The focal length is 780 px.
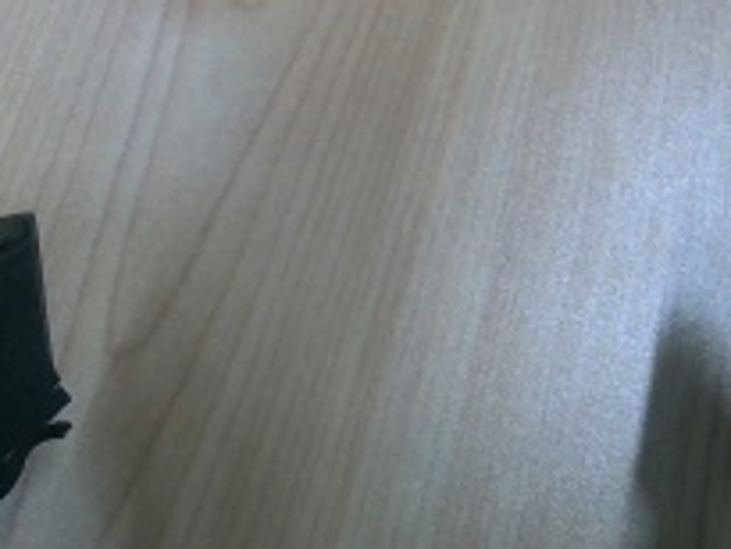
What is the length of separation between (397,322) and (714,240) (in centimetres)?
4.7

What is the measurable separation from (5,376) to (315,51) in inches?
2.69

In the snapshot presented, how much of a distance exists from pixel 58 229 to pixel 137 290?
0.052 feet

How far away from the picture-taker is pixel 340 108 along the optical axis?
11.8 centimetres

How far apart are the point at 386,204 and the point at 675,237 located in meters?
0.042

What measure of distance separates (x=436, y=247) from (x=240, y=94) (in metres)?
0.039

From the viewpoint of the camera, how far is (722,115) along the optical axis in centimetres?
11.8

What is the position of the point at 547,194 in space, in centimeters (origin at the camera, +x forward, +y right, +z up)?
(11.4, 2.7, 1.2)

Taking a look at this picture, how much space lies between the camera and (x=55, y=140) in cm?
11.7

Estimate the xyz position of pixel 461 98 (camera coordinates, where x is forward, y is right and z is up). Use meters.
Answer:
(0.119, 0.015, 0.027)

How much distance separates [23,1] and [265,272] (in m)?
0.064

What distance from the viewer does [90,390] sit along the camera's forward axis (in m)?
0.106

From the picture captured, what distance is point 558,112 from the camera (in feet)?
0.388

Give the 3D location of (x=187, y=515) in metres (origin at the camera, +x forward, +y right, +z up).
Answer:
(0.102, -0.023, -0.031)

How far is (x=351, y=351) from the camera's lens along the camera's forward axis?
0.108 metres

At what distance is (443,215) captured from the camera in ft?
0.372

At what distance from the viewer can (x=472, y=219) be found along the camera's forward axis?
113 mm

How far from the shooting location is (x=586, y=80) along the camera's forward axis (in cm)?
12.0
